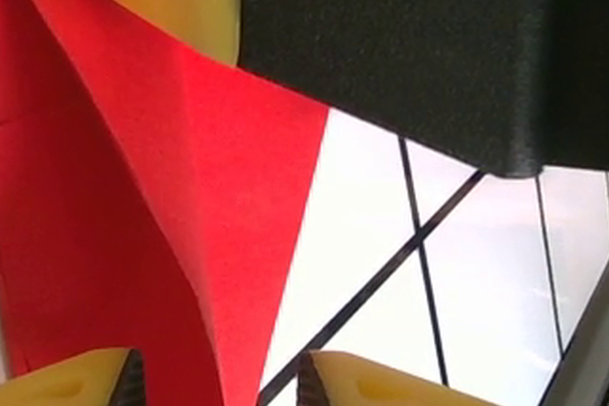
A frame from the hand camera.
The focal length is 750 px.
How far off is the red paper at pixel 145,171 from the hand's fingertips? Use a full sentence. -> Right now, the red paper at pixel 145,171 is 4.1 cm from the gripper tips.
